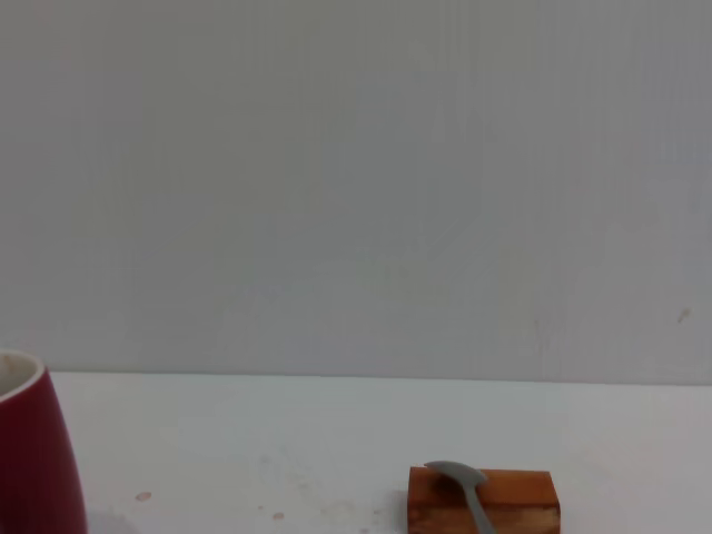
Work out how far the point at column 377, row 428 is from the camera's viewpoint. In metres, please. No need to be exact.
about 0.37 m
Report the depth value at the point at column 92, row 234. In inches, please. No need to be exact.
about 17 in
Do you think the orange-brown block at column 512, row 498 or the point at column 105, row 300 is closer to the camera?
the orange-brown block at column 512, row 498
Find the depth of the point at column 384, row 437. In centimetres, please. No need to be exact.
about 36 cm
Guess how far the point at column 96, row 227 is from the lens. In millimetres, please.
about 437 mm
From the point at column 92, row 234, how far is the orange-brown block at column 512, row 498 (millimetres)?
about 310 mm
